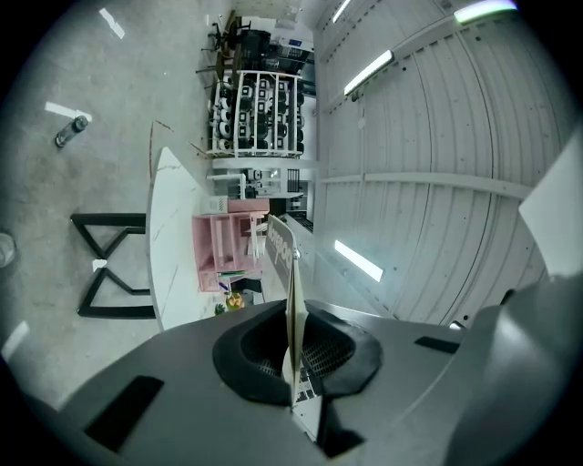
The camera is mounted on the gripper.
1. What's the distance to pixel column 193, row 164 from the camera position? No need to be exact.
1.8 m
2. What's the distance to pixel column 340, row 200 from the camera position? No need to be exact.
3.0 m
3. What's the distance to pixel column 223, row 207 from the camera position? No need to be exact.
0.6 m
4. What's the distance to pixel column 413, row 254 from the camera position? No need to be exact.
1.5 m
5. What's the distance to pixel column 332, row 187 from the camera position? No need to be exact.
3.3 m
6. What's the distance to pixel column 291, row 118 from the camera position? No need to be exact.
2.6 m
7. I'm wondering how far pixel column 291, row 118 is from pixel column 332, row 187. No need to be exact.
1.9 m
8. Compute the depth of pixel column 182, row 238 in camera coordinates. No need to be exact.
0.4 m
